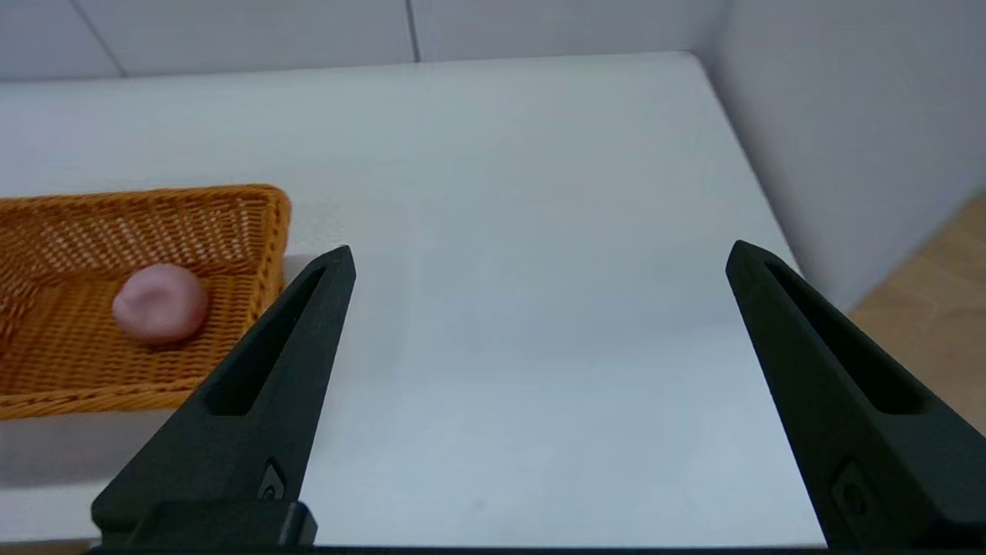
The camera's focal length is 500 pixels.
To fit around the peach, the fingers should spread 0.070 m.
